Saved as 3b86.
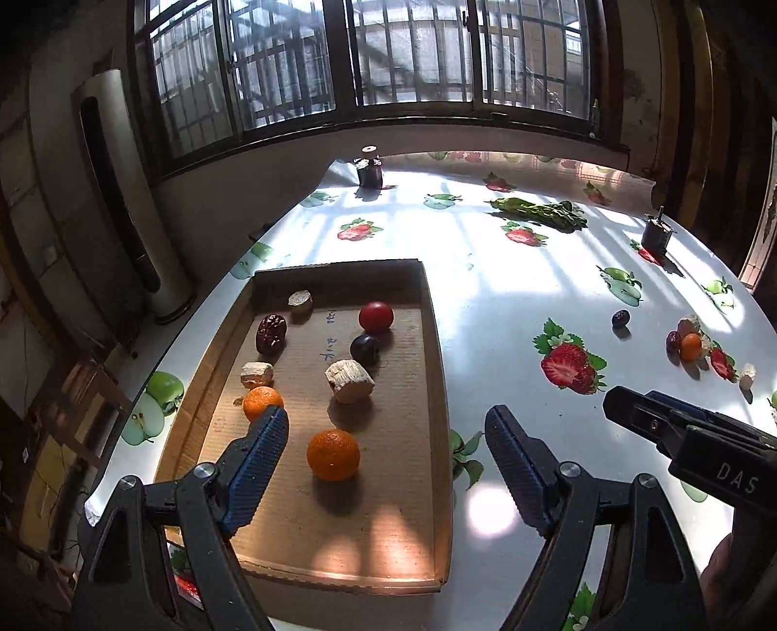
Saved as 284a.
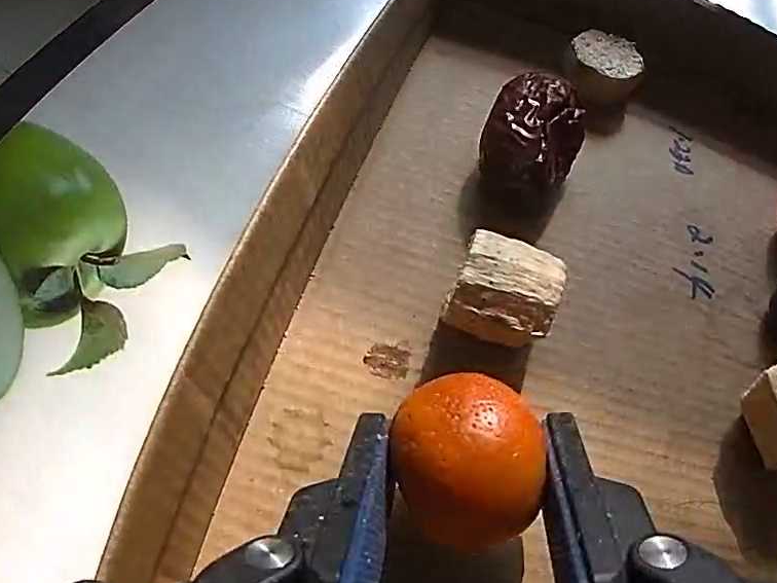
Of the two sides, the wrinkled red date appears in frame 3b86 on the left.
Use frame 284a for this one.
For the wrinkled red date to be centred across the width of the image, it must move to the left.
